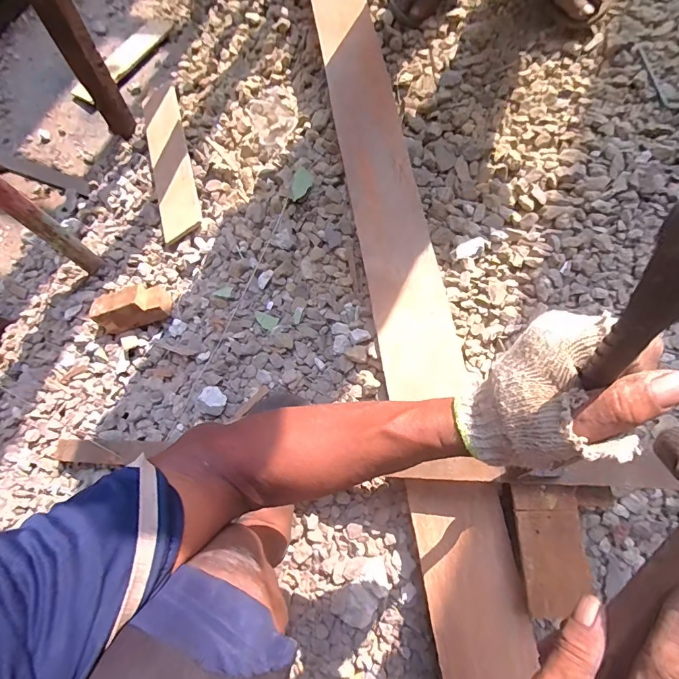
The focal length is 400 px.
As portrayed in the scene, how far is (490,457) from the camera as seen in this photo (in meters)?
0.26

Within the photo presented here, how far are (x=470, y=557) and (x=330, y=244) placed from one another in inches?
20.35

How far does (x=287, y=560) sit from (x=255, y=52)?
111.6 centimetres

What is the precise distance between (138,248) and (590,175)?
2.874ft

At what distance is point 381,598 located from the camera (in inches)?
21.77

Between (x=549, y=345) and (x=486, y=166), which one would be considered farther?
(x=486, y=166)

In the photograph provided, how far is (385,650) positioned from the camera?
563 mm

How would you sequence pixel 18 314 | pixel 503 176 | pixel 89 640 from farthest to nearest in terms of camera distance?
pixel 18 314 → pixel 503 176 → pixel 89 640

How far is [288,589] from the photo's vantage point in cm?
58.6

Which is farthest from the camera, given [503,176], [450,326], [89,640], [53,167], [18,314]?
[53,167]

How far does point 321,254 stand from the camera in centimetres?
70.6

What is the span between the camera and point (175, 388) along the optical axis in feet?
2.33

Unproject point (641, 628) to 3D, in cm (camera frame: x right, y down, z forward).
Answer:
(17.1, 16.4, 22.7)

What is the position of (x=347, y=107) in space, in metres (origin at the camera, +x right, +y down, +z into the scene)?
(0.014, -0.425, 0.733)

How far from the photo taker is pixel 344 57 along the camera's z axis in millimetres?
754

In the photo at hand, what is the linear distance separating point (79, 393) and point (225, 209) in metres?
0.46

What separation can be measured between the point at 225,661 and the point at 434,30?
100.7 centimetres

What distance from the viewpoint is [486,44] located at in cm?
76.1

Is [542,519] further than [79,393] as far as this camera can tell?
No

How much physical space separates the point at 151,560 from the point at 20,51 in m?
1.74

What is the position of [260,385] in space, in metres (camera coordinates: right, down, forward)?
(-0.130, 0.075, 0.657)

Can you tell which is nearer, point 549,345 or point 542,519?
point 549,345

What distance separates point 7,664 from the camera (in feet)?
0.51
